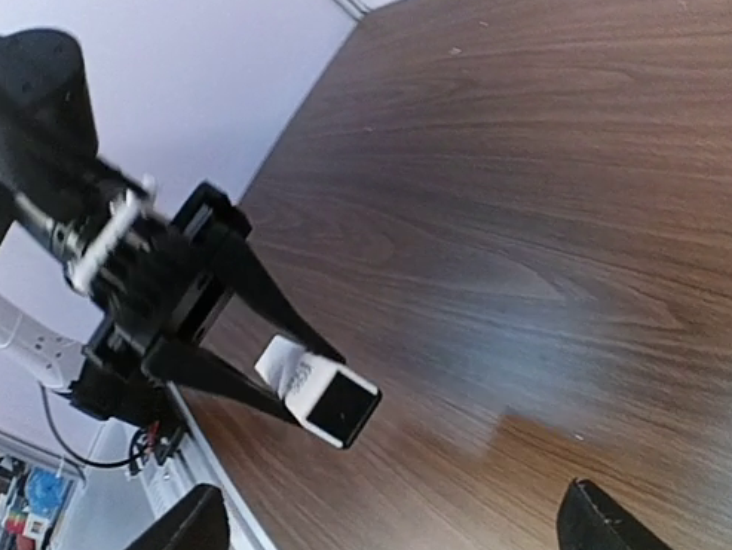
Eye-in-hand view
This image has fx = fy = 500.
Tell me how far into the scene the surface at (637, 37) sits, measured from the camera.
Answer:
approx. 344 millimeters
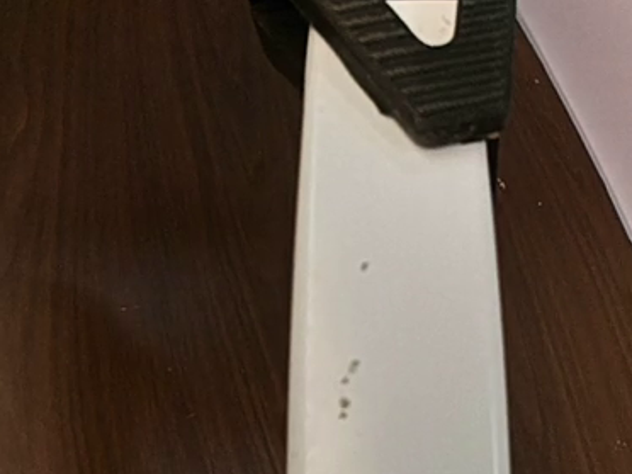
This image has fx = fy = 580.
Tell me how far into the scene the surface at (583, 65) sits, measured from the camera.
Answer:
approx. 678 millimeters
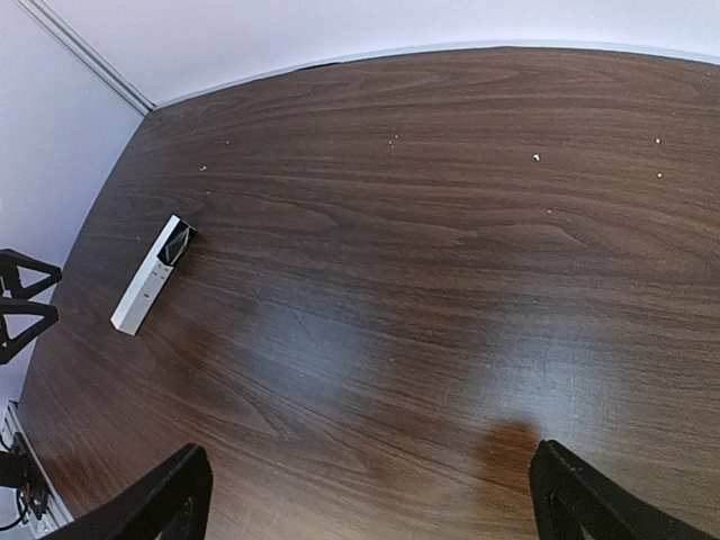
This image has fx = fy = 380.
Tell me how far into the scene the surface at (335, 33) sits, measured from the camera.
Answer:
approx. 448 millimeters
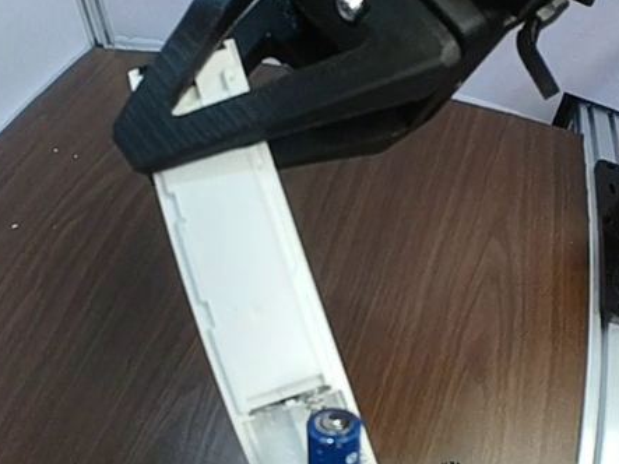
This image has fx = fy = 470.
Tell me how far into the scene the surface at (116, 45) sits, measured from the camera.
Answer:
approx. 691 millimeters
